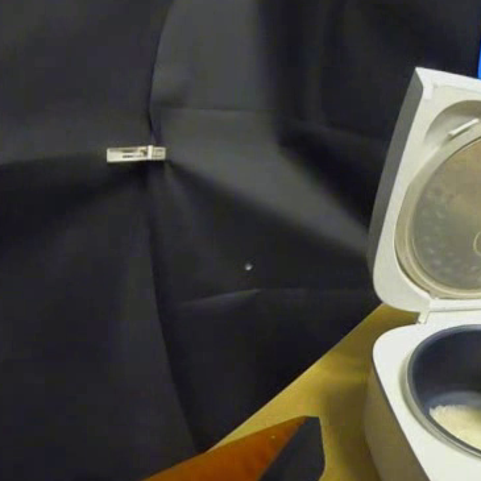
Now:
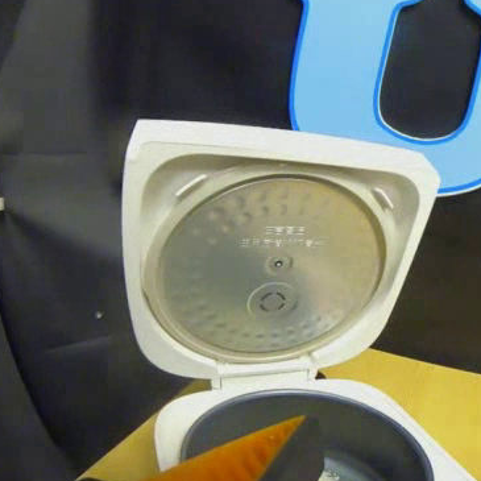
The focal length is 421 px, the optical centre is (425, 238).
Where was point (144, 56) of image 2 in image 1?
[322, 23]
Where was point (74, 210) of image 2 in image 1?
[238, 163]
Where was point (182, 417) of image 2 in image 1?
[398, 346]
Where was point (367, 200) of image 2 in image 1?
out of view
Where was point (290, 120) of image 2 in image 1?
hidden
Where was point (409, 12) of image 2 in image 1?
out of view
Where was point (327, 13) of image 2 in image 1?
out of view
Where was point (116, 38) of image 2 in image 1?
[288, 6]
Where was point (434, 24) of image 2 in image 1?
out of view
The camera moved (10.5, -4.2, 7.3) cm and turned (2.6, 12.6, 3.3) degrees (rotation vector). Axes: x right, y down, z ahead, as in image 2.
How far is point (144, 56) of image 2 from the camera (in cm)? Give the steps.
Match in image 1: (322, 23)
Lens distortion: too large to triangulate
Depth by eye: about 46.1 cm
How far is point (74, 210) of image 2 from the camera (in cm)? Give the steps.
Match in image 1: (238, 163)
Lens distortion: too large to triangulate
Depth by eye: about 51.1 cm
